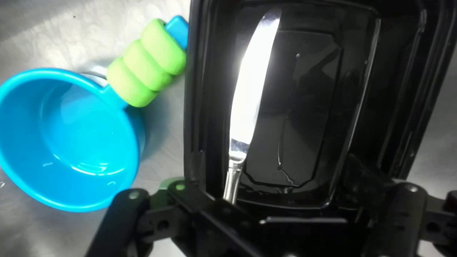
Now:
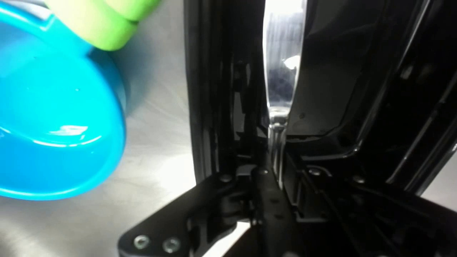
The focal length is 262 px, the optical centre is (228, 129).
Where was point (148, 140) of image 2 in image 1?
[157, 178]
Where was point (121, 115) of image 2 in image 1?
[137, 149]
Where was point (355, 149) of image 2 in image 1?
[327, 202]
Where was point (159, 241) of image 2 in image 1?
on the gripper
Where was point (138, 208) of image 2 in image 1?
hidden
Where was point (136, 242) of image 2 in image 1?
on the gripper
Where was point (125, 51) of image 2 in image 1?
[150, 109]
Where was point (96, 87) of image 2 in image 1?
[124, 129]
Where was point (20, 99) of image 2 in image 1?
[74, 136]
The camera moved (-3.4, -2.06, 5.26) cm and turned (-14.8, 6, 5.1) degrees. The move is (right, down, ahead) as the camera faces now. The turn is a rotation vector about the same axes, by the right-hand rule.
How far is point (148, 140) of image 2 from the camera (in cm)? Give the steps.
In image 1: (157, 178)
Lens distortion: small
Without the rotation = (157, 178) rotated by (14.8, -6, -5.1) degrees = (130, 118)
Shift in y = 118 - 140 = -22 px
Pixels from centre = 118 - 129 = -11 px
Depth = (focal length * move down - pixels from centre * move ahead) / shift = (262 * (-2.06) - (-11) * 5.26) / (-22) = (-539.72 - (-57.86)) / (-22) = -481.86 / (-22) = 21.9 cm
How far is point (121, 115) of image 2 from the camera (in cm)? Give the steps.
In image 1: (137, 149)
Lens distortion: small
Without the rotation = (137, 149) rotated by (14.8, -6, -5.1) degrees = (103, 90)
Shift in y = 90 - 115 = -25 px
Pixels from centre = 90 - 129 = -39 px
Depth = (focal length * move down - pixels from centre * move ahead) / shift = (262 * (-2.06) - (-39) * 5.26) / (-25) = (-539.72 - (-205.14)) / (-25) = -334.58 / (-25) = 13.4 cm
